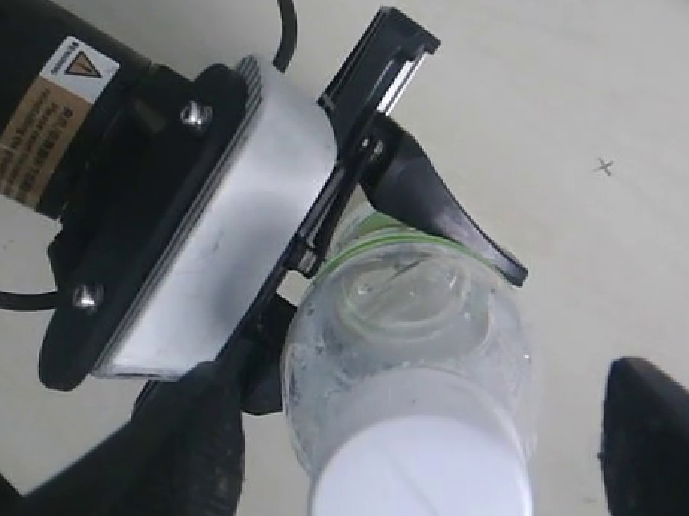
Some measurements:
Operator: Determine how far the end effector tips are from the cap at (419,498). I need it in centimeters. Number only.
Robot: 1.9
